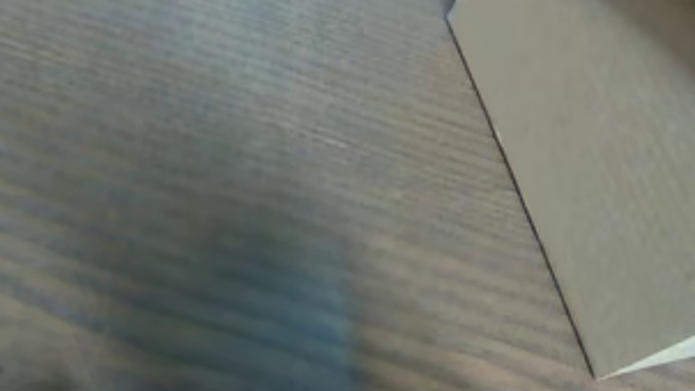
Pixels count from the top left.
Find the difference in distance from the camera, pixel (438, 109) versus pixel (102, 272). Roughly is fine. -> ~62 mm
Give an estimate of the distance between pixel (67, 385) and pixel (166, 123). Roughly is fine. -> ~80 mm
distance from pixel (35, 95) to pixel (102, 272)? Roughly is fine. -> ~58 mm
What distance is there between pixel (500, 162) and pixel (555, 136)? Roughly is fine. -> ~28 mm
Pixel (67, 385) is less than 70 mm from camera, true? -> nope
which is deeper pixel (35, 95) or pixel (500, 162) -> pixel (500, 162)
